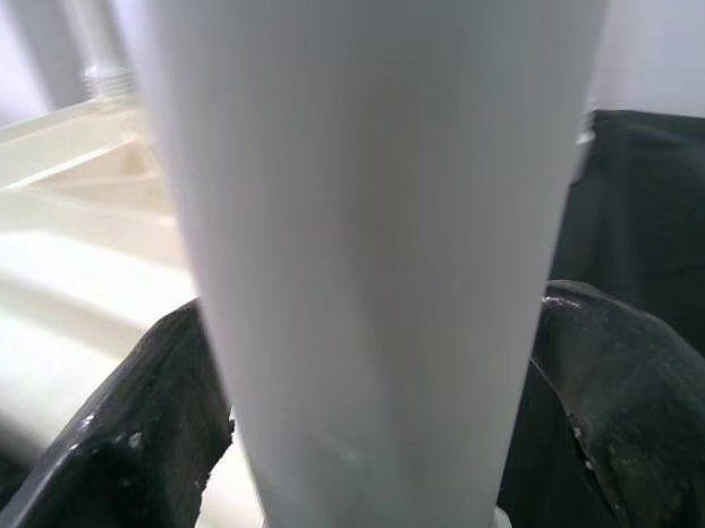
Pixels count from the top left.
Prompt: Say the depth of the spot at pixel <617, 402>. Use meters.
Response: 0.067 meters

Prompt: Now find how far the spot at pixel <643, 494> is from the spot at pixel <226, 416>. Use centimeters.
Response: 6.1 centimeters

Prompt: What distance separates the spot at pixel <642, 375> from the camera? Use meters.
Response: 0.063 meters

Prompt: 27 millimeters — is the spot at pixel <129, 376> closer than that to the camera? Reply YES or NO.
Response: NO

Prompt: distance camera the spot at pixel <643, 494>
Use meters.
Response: 0.062 meters

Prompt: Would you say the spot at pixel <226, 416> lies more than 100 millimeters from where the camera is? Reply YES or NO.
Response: NO

